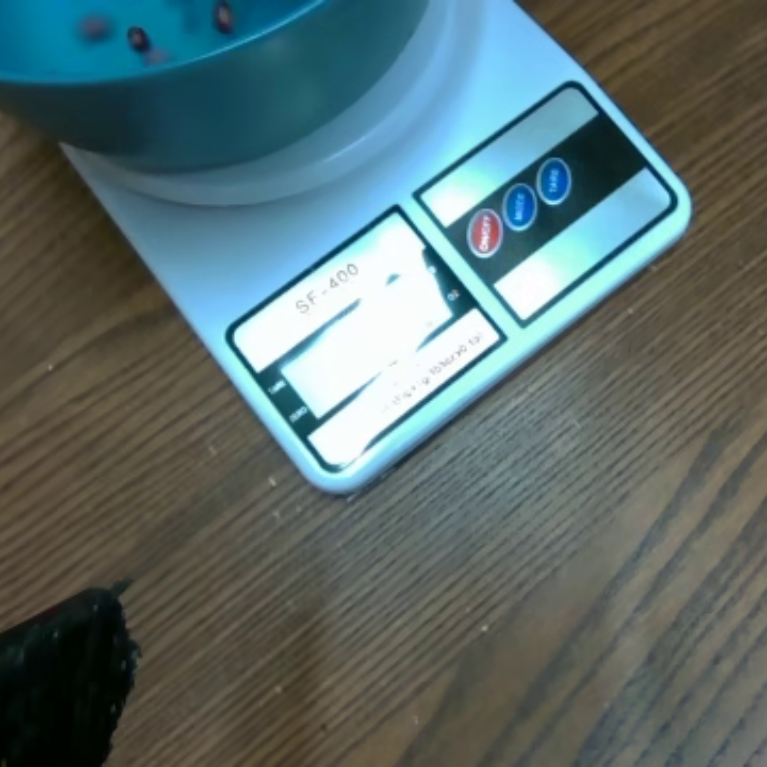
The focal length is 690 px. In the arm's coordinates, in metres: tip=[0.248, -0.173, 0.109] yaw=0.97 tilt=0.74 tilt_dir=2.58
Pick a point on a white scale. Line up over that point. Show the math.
White scale: pixel (373, 286)
Where the gripper would land: (479, 606)
Offset right in the picture: about -0.033 m
Offset up in the picture: about 0.094 m
Picture right, in the arm's axes = (cos(yaw), sin(yaw)) = (cos(0.97), sin(0.97)) = (0.565, 0.825)
Picture up, in the arm's axes = (-sin(yaw), cos(yaw)) = (-0.825, 0.565)
Move = offset right * picture right + offset up * picture up = -0.033 * (0.565, 0.825) + 0.094 * (-0.825, 0.565) = (-0.096, 0.026) m
Target = tip + move = (0.248, -0.173) + (-0.096, 0.026) = (0.152, -0.147) m
Length of the move = sqrt((-0.096)^2 + 0.026^2) = 0.099 m
Lined up to begin with (within 0.02 m)? 0.099 >= 0.02, so no
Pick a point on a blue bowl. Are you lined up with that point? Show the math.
Blue bowl: pixel (246, 71)
Where the gripper would land: (479, 606)
Offset right in the picture: about -0.049 m
Offset up in the picture: about 0.112 m
Picture right, in the arm's axes = (cos(yaw), sin(yaw)) = (cos(0.97), sin(0.97)) = (0.565, 0.825)
Picture up, in the arm's axes = (-sin(yaw), cos(yaw)) = (-0.825, 0.565)
Move = offset right * picture right + offset up * picture up = -0.049 * (0.565, 0.825) + 0.112 * (-0.825, 0.565) = (-0.120, 0.023) m
Target = tip + move = (0.248, -0.173) + (-0.120, 0.023) = (0.128, -0.150) m
Length of the move = sqrt((-0.120)^2 + 0.023^2) = 0.122 m
Lined up (within 0.02 m)? 0.122 >= 0.02, so no
